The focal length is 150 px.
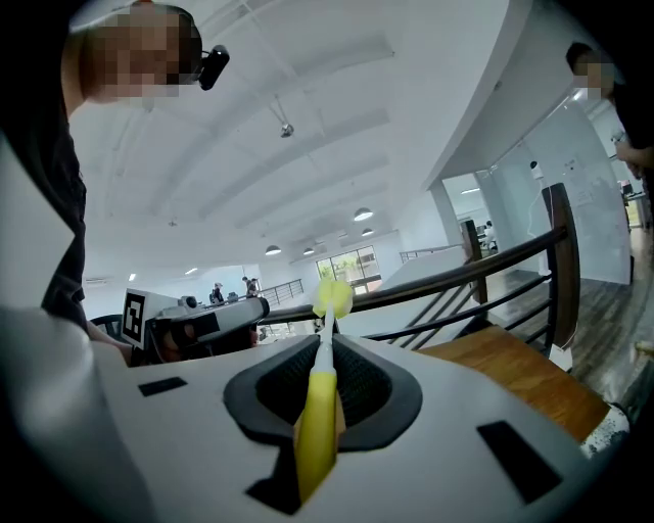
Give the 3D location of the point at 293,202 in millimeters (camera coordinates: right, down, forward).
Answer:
(-1054, -1943, 5010)

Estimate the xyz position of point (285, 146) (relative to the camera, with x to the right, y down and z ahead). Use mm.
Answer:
(-834, -2421, 2800)

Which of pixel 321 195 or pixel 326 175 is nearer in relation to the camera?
pixel 326 175

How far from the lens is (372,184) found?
4.937 m

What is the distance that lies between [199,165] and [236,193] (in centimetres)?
139.6

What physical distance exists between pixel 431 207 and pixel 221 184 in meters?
5.020

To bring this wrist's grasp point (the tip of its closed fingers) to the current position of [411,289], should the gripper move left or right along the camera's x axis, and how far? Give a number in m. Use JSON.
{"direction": "right", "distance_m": 0.410}

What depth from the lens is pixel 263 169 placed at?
3.243 meters

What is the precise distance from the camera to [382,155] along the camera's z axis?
363.5 centimetres

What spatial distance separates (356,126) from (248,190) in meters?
3.144

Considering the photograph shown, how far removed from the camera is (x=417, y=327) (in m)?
0.677

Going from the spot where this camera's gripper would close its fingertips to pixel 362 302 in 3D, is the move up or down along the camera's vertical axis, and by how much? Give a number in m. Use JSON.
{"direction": "down", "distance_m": 0.163}

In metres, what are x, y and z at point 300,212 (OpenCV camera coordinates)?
(-0.924, -1.817, 5.798)

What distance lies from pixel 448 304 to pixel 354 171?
4.133 metres

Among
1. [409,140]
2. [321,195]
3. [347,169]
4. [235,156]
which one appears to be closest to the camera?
[409,140]

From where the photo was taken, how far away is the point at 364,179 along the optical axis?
4578 mm

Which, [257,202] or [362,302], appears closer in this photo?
[362,302]

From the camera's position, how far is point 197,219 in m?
4.019

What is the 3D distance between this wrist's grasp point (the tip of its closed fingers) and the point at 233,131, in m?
3.377

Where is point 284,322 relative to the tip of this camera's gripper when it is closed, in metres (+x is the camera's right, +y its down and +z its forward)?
(-0.240, 0.335, 0.786)

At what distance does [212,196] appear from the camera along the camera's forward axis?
347.6cm

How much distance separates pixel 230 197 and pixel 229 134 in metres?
2.111

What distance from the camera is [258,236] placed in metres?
6.243

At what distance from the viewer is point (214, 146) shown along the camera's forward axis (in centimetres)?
211.2

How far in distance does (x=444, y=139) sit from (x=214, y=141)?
361.3 cm

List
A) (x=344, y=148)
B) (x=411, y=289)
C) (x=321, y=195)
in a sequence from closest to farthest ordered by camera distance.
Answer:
(x=411, y=289) < (x=344, y=148) < (x=321, y=195)
